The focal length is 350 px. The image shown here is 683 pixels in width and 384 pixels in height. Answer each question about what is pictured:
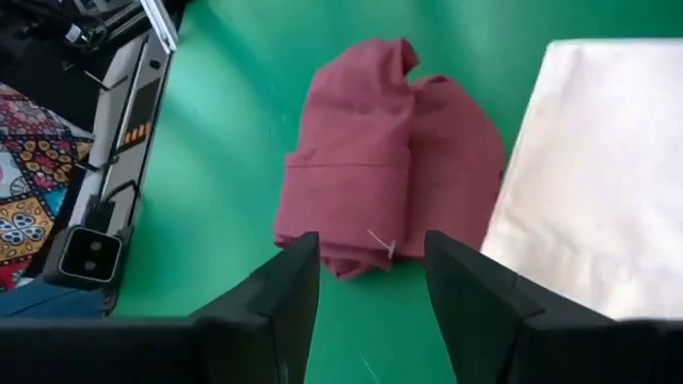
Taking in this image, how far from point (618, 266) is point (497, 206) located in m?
0.056

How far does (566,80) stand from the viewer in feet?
0.656

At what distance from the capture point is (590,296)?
0.151m

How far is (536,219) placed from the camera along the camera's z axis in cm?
17.4

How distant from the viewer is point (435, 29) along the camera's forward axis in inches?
10.69

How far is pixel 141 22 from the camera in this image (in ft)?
1.823

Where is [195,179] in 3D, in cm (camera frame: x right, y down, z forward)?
(-13.8, -1.2, 33.1)

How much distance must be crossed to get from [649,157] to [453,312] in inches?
5.91

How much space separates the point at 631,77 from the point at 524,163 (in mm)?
73

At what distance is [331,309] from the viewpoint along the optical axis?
209 millimetres

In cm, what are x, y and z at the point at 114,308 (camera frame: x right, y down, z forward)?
(-19.9, 10.3, 30.3)

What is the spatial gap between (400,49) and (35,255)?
7.327 ft

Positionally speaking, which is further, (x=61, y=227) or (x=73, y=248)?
(x=61, y=227)

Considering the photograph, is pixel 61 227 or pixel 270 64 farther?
pixel 61 227

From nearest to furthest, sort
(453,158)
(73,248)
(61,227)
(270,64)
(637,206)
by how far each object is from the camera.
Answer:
(637,206), (453,158), (73,248), (270,64), (61,227)

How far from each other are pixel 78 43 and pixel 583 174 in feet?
2.478

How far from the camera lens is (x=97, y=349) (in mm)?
35

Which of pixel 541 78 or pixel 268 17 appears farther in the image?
pixel 268 17

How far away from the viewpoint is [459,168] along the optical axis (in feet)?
0.648

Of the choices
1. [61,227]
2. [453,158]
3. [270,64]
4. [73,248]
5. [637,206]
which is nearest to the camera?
[637,206]

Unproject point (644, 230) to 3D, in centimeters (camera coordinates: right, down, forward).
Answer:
(13.6, 1.7, 15.4)

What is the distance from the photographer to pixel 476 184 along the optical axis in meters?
0.192

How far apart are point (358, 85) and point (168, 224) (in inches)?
8.93
